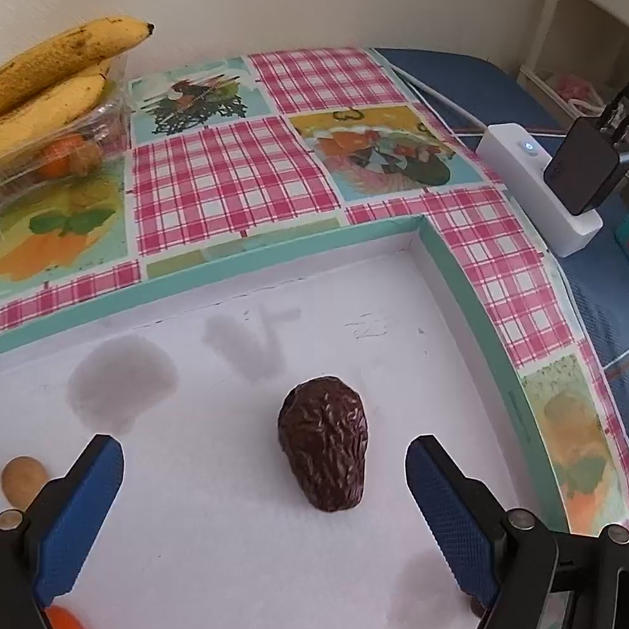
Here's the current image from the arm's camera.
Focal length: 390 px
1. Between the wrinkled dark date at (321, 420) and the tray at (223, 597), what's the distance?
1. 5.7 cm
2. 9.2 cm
2
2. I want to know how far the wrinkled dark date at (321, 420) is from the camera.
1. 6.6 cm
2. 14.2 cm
2
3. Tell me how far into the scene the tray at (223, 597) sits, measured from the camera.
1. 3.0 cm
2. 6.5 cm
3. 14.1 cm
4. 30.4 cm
3
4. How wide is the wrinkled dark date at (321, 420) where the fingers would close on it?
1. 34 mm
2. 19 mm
1
